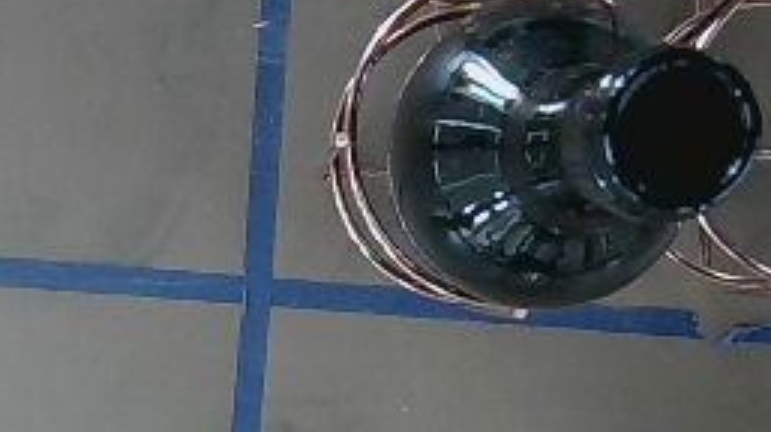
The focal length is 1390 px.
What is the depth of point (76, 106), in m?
0.46
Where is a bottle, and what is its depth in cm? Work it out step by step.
Position in the image: (547, 202)
Opposite edges: (454, 34), (662, 251)
Size in the image = √((662 - 454)² + (251 - 34)²) = 301 px
Real size ≈ 6.8 cm
Distance from the camera = focal length × real size / size in the image = 1390 × 6.8 / 301 = 31.4 cm
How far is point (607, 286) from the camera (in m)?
0.32
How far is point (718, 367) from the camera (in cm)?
48.2
